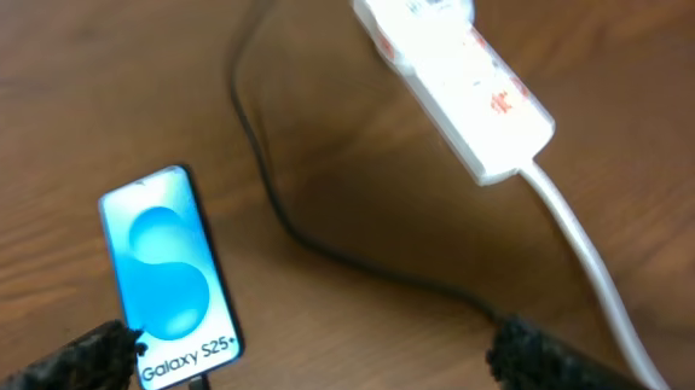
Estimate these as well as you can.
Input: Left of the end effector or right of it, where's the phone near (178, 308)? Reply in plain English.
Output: To center on the phone near (178, 308), the arm must translate left.
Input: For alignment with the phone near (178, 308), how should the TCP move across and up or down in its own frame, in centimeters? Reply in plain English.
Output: The in-plane displacement from the gripper axis to the phone near (178, 308) amounts to 9.1 centimetres to the left and 10.4 centimetres down.
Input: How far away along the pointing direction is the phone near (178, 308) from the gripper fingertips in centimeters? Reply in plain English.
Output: The approach-axis offset between the TCP and the phone near (178, 308) is 15.3 centimetres.
